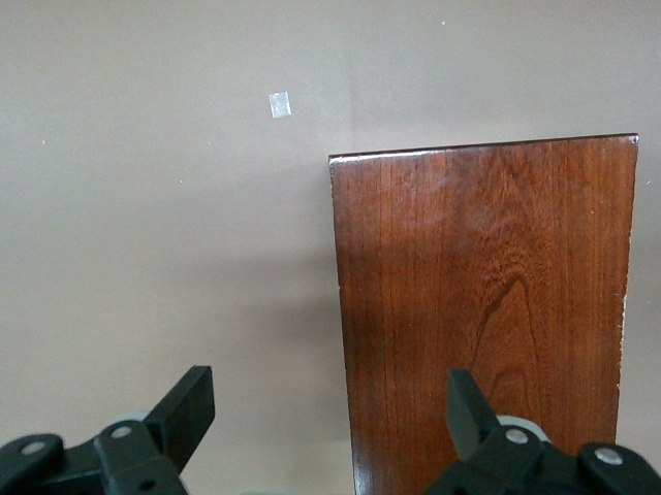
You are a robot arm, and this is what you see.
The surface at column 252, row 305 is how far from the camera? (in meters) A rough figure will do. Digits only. 0.58
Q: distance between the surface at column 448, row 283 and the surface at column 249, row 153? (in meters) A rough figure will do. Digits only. 0.33
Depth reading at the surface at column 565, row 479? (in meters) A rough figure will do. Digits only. 0.10
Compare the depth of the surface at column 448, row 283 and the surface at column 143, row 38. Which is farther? surface at column 143, row 38
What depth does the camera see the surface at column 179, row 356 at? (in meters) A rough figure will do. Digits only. 0.59
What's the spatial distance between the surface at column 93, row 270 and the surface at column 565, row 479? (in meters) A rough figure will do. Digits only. 0.62
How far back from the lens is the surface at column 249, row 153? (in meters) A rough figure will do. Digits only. 0.54
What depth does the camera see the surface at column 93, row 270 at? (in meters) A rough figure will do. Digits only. 0.57
